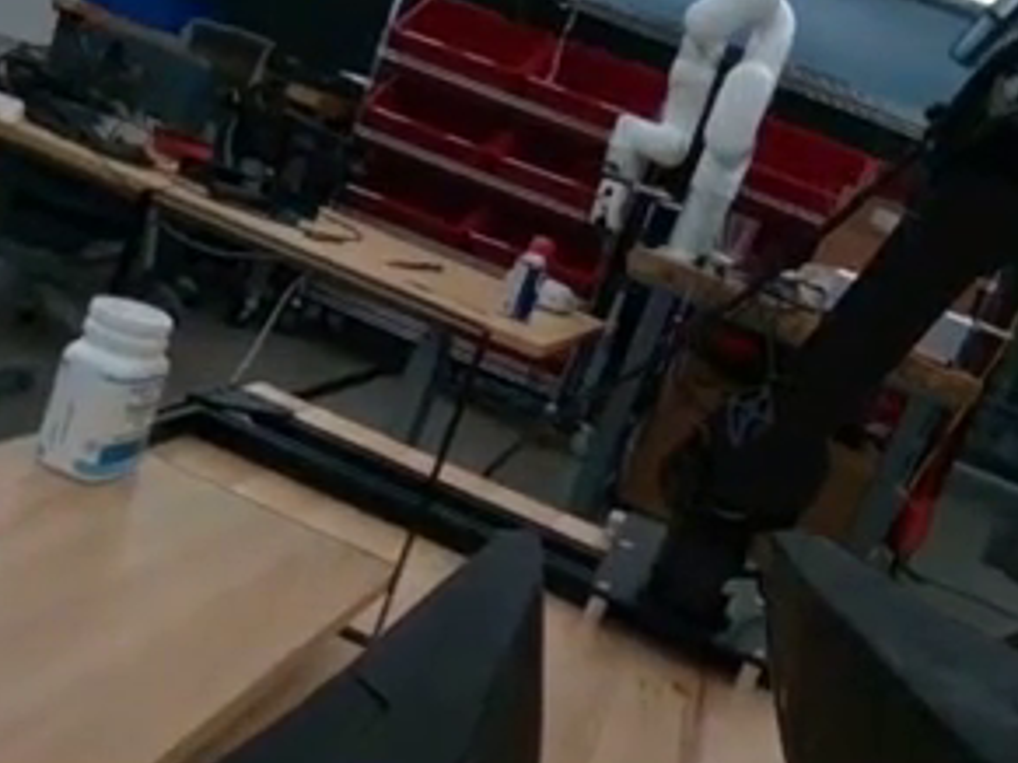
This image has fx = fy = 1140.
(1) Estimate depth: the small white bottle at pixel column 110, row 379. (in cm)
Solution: 54.8 cm.
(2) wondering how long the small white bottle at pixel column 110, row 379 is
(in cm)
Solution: Estimated 8.9 cm.
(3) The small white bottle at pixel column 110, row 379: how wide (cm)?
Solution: Somewhere near 4.9 cm.
